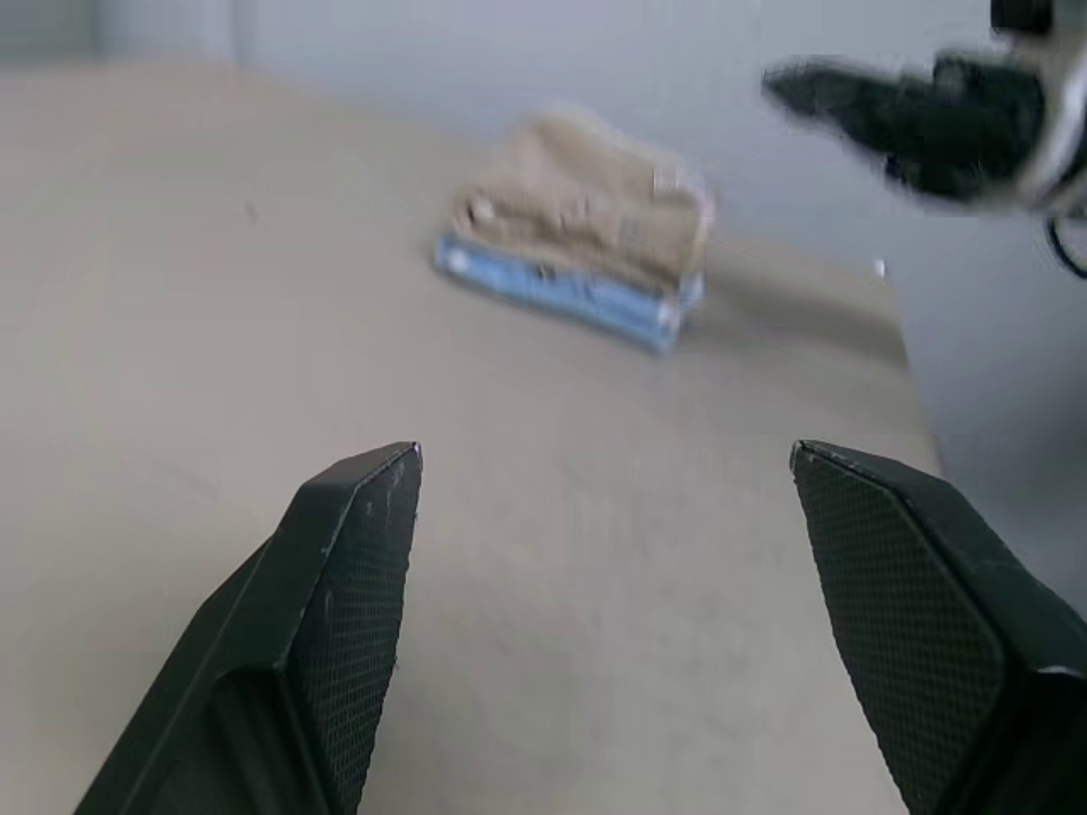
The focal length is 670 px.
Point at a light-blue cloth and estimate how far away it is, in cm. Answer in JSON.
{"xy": [561, 292], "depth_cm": 39.9}
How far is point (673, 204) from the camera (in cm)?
41.4
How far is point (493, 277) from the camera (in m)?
0.406
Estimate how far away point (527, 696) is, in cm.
19.2
